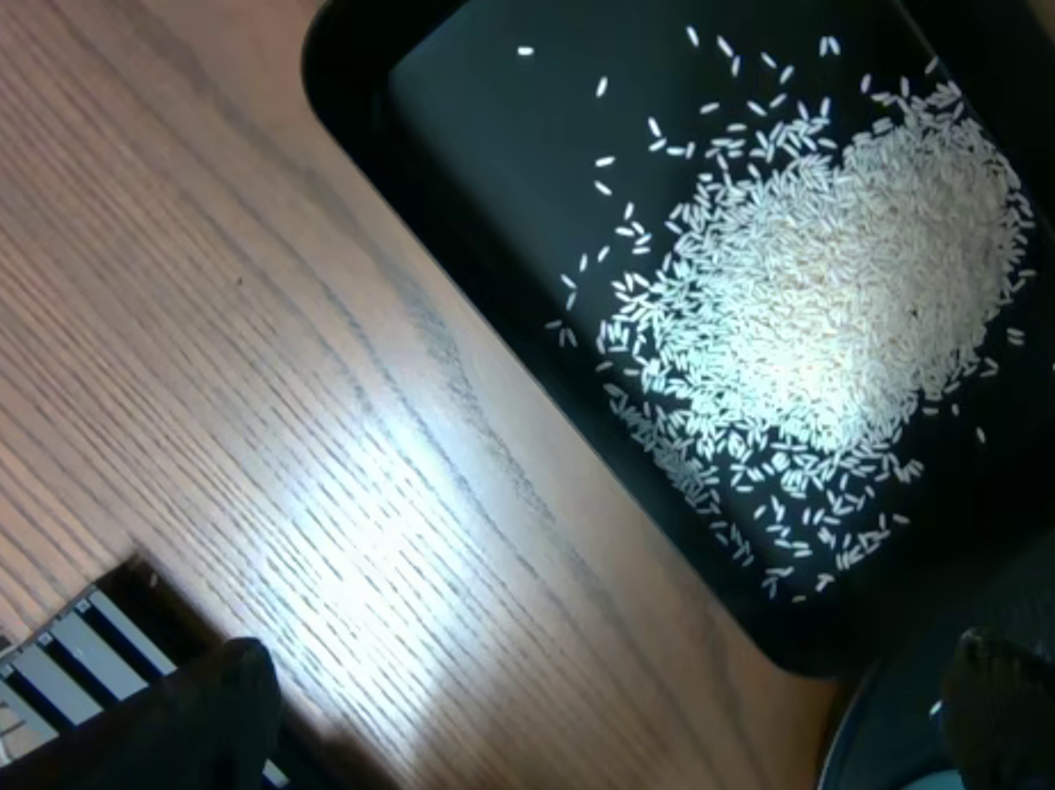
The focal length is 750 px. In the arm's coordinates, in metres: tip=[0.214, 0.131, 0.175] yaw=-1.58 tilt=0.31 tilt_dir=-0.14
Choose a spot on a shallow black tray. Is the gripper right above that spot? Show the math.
Shallow black tray: pixel (473, 126)
Spot straight below the gripper: (590, 433)
Error right in the image ≈ -0.041 m
Error up in the image ≈ 0.107 m
Image right, in the arm's axes = (cos(yaw), sin(yaw)) = (cos(-1.58), sin(-1.58)) = (-0.009, -1.000)
Image up, in the arm's axes = (-sin(yaw), cos(yaw)) = (1.000, -0.009)
Move = error right · image right + error up · image up = -0.041 · (-0.009, -1.000) + 0.107 · (1.000, -0.009) = (0.107, 0.040) m
New position = tip + move = (0.214, 0.131) + (0.107, 0.040) = (0.321, 0.171) m
Distance to move = √(0.107² + 0.040²) = 0.114 m
Lined up (within 0.02 m)? 0.114 ≥ 0.02, so no
